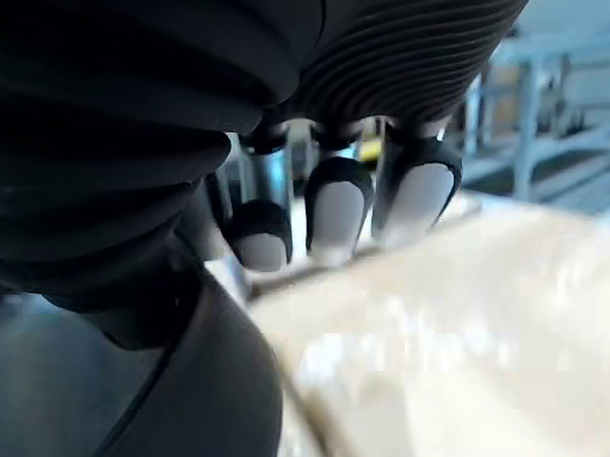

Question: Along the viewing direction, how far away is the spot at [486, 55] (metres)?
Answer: 0.079

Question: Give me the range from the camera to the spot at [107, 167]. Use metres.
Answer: 0.048

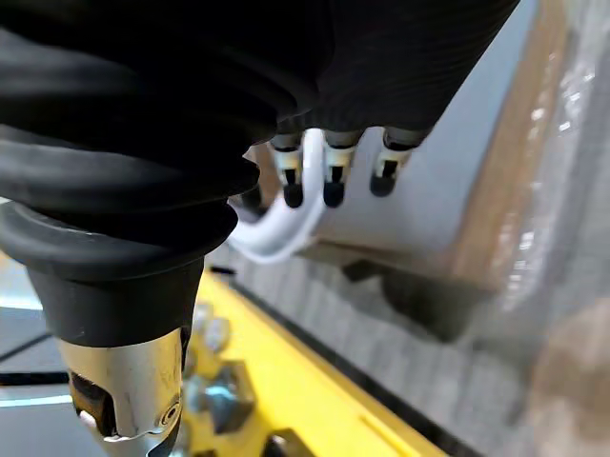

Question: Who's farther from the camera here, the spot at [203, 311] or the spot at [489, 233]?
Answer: spot at [203, 311]

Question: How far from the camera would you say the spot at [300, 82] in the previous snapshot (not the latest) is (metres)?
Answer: 0.080

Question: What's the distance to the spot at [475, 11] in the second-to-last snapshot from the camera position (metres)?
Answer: 0.066

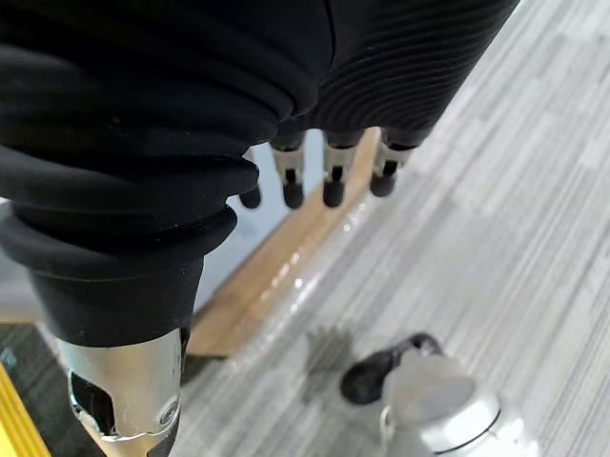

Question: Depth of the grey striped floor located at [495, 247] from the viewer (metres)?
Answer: 0.576

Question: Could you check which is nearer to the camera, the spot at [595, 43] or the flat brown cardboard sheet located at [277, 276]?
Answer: flat brown cardboard sheet located at [277, 276]

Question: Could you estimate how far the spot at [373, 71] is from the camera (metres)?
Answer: 0.068

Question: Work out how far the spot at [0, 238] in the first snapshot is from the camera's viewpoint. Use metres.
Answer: 0.049

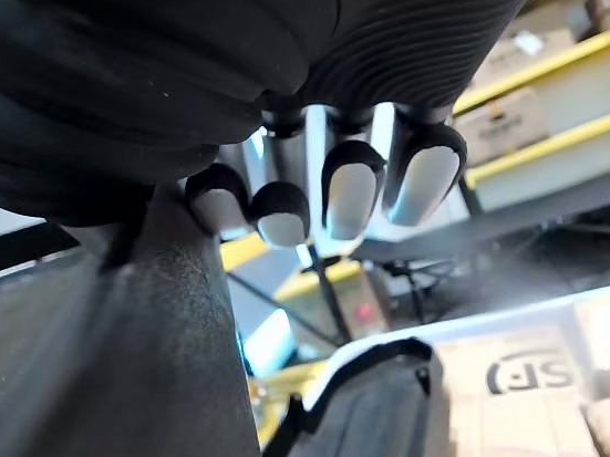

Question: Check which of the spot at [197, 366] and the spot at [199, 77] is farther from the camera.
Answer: spot at [197, 366]

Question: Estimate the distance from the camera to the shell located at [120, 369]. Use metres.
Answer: 0.062

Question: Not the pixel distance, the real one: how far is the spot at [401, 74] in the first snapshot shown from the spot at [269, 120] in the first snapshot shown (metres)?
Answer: 0.034

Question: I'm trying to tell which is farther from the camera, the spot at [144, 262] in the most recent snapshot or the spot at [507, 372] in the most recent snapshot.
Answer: spot at [507, 372] in the most recent snapshot

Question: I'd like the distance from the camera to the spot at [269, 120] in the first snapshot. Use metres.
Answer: 0.096

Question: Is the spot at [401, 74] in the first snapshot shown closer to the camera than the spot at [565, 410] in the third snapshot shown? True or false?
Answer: True

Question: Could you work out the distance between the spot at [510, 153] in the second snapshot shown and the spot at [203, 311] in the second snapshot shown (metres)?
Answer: 0.877

